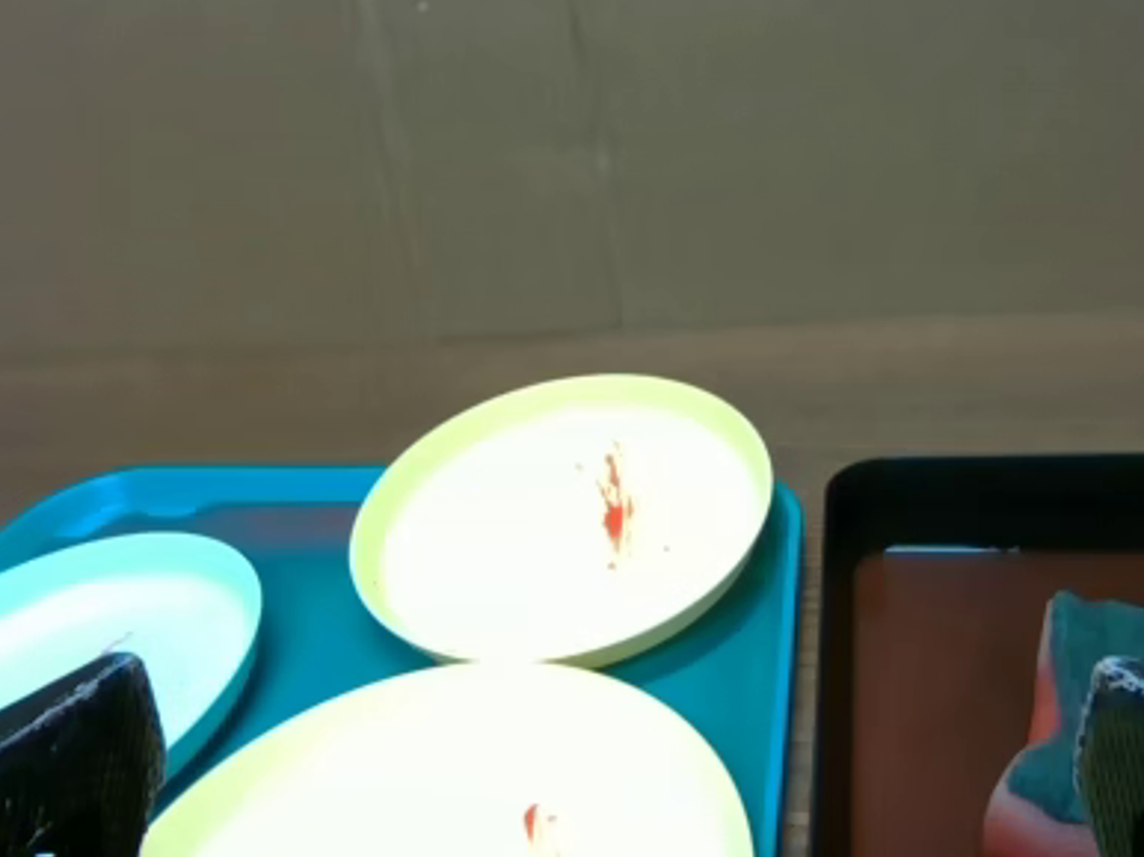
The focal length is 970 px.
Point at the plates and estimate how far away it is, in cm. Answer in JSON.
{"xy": [561, 514], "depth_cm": 44.4}
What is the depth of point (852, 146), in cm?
57.5
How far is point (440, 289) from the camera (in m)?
0.681
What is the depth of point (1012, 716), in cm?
31.4
